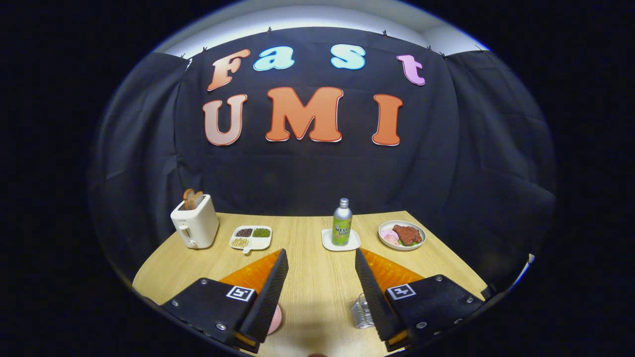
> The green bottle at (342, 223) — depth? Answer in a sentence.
The green bottle at (342, 223) is at a depth of 50.6 cm.
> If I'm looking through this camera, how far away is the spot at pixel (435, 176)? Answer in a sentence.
From the lens, the spot at pixel (435, 176) is about 77.2 cm away.
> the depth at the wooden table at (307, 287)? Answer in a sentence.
By my estimate, the wooden table at (307, 287) is 35.7 cm from the camera.
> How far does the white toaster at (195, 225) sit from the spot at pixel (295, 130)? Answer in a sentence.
The real-world distance between the spot at pixel (295, 130) and the white toaster at (195, 225) is approximately 61.2 cm.
